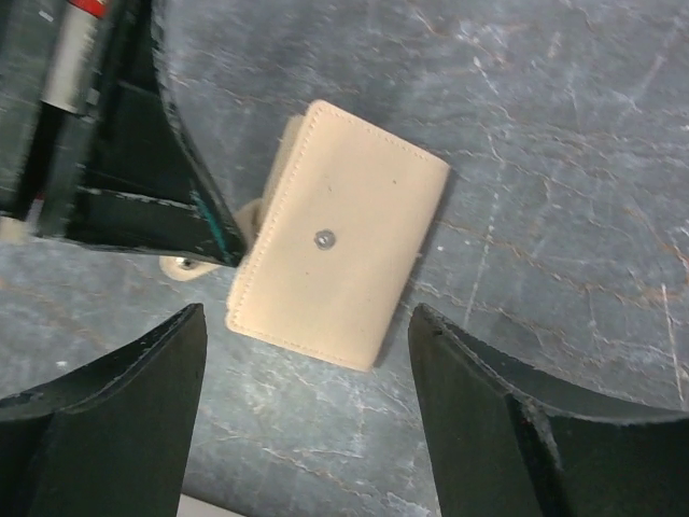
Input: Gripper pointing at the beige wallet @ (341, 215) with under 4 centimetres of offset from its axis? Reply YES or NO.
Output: YES
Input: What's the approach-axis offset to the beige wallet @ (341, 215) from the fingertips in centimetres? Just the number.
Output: 5.9
